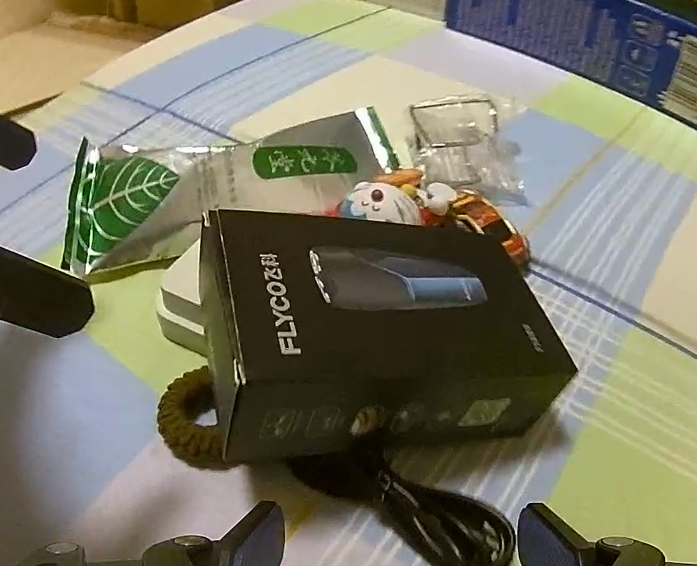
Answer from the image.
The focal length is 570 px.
farther target (the spot at (668, 236), the spot at (468, 416))	spot at (668, 236)
depth to the spot at (479, 345) (centimetres)	20.0
camera depth of the spot at (550, 40) (centimetres)	48.6
the spot at (645, 8)–the spot at (468, 416) distance (centimetres)	40.7
camera depth of the spot at (521, 322) (centimetres)	21.6
the spot at (645, 8) camera range (centimetres)	40.9
distance from camera to the spot at (149, 370) (centimetres)	25.6
estimated 3D distance, the spot at (521, 322) to the spot at (668, 236) (centimetres)	18.3
